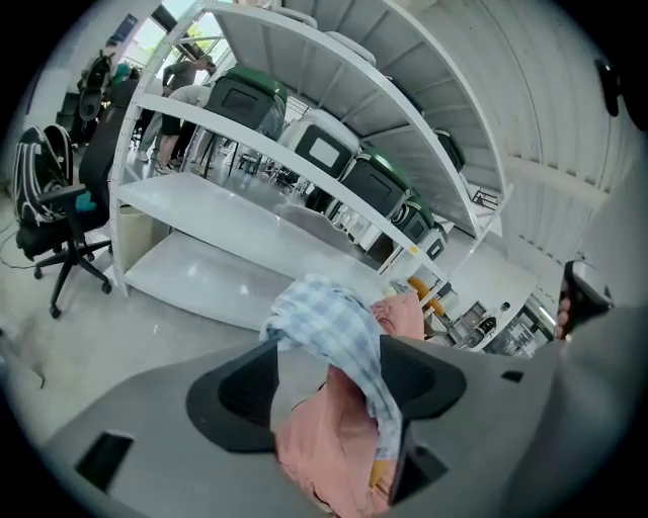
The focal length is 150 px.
Quick one: the point at (369, 132) nearer the lens than the point at (375, 165)?
[A] Yes [B] No
=> B
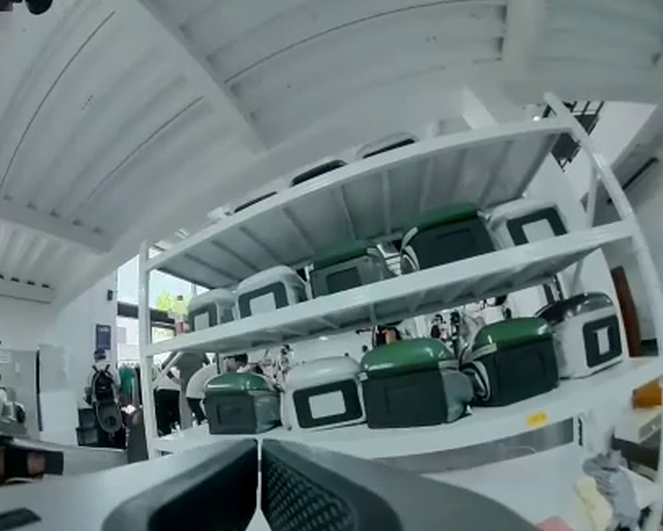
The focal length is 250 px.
Quick one: the point at (90, 309) nearer the lens than the point at (126, 249)?
[A] Yes [B] No
=> B
